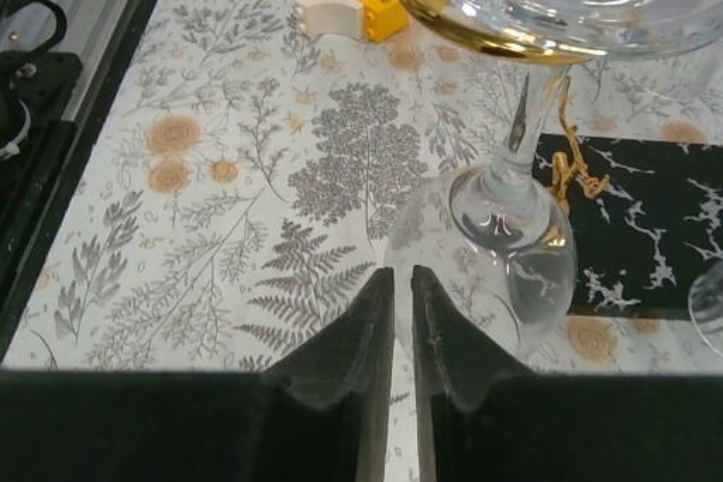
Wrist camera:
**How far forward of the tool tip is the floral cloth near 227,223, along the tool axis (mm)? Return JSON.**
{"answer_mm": 153}

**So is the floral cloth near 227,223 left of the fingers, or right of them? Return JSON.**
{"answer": "left"}

